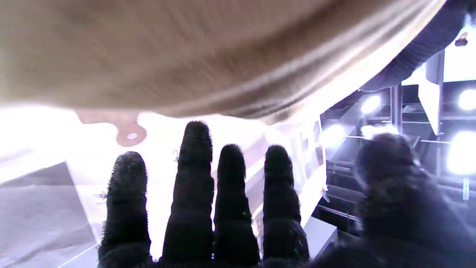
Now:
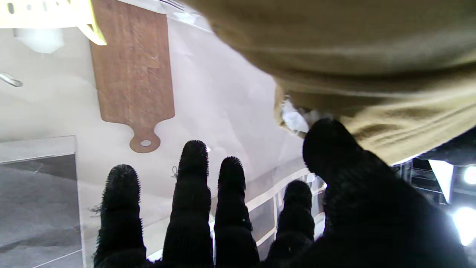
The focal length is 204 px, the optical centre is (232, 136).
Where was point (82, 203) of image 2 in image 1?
[86, 203]
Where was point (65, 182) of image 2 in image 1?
[64, 189]
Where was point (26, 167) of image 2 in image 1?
[22, 184]
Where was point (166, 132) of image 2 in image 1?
[150, 122]
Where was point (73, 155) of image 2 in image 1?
[64, 162]
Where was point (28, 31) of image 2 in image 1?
out of view
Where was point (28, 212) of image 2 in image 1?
[37, 222]
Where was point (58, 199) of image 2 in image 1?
[62, 206]
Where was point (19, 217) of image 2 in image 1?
[30, 228]
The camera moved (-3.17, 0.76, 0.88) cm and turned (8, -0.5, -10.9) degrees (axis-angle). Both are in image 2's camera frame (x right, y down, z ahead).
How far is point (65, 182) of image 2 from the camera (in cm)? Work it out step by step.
Match in image 1: (64, 189)
Lens distortion: small
Without the rotation = (64, 189) rotated by (-8, 0.5, 10.9) degrees = (51, 186)
Disparity in x = 51 - 65 = -14 px
Pixels from centre = 51 - 232 = -181 px
Depth = (focal length * move right - pixels from centre * move ahead) / disparity = (204 * (-3.17) - (-181) * 0.88) / (-14) = (-646.68 - (-159.28)) / (-14) = -487.4 / (-14) = 34.8 cm
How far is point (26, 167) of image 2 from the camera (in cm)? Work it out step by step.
Match in image 1: (22, 184)
Lens distortion: too large to triangulate
Estimated depth ≈ 30.9 cm
